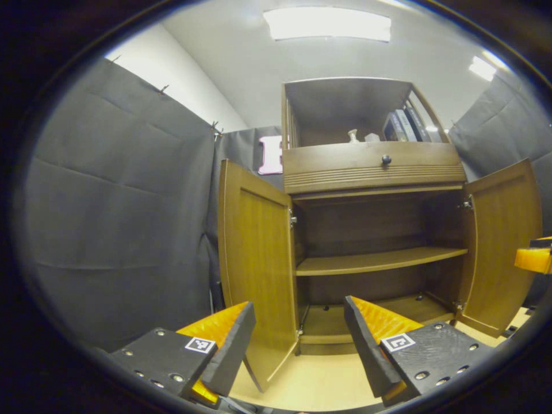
How far does the camera sit from the shoe cabinet at <371, 229>?
70.6 cm
Now find how far point <202, 179> is from the shoe cabinet at <371, 229>.
110.1 cm
As seen in the photo, which lies farther from the camera: point <395, 127> or point <214, 150>?
point <214, 150>
Estimate the camera's range to point <228, 314>.
11.9 cm
Depth ordering question: point <158, 199> in front of point <186, 132> relative to the camera? (yes/no)
yes
